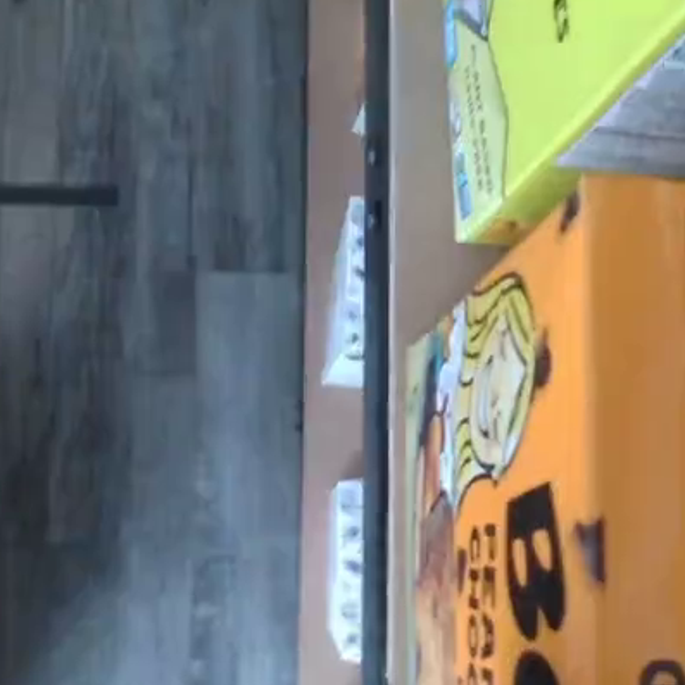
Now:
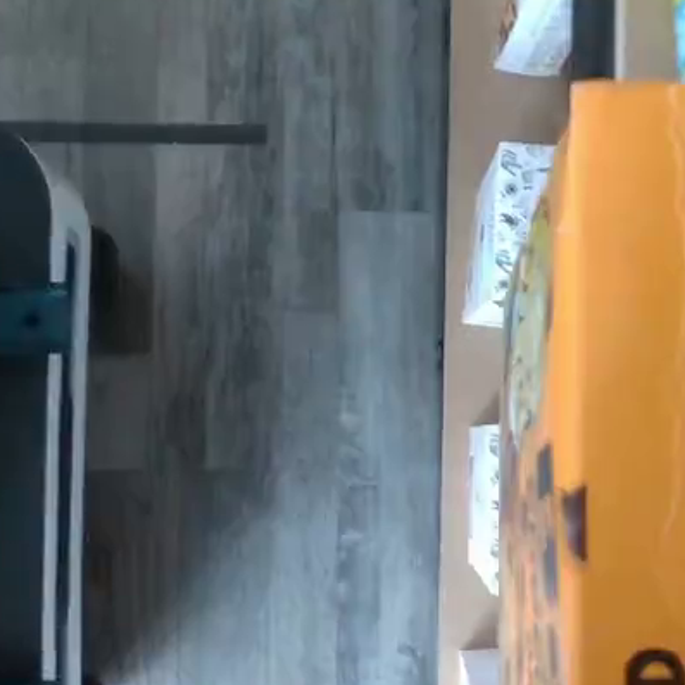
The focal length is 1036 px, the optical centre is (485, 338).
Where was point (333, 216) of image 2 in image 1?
[190, 276]
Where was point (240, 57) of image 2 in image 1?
[92, 118]
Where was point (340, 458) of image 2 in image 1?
[196, 527]
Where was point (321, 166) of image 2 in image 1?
[177, 227]
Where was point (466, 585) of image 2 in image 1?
[327, 659]
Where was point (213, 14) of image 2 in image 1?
[64, 76]
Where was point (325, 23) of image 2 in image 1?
[181, 86]
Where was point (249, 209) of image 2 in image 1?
[99, 271]
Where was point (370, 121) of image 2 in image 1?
[228, 183]
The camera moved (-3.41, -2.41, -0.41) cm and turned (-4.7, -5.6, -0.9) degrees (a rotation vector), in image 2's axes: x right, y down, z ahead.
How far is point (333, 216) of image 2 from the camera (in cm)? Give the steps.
Same point in image 1: (190, 276)
Lens distortion: small
Corrected for the turn = (190, 276) rotated by (4.7, 5.6, 0.9) degrees = (297, 189)
Parallax in x = 297 - 333 = -36 px
Pixels from centre = 297 - 485 = -188 px
Depth = (focal length × move right - pixels from centre × move ahead) / parallax = (1036 × (-3.41) - (-188) × (-0.41)) / (-36) = (-3532.76 - 77.08) / (-36) = -3609.84 / (-36) = 100.3 cm
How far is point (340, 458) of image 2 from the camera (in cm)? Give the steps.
Same point in image 1: (196, 527)
Lens distortion: small
Corrected for the turn = (196, 527) rotated by (4.7, 5.6, 0.9) degrees = (303, 433)
Parallax in x = 303 - 340 = -37 px
Pixels from centre = 303 - 485 = -182 px
Depth = (focal length × move right - pixels from centre × move ahead) / parallax = (1036 × (-3.41) - (-182) × (-0.41)) / (-37) = (-3532.76 - 74.62) / (-37) = -3607.38 / (-37) = 97.5 cm
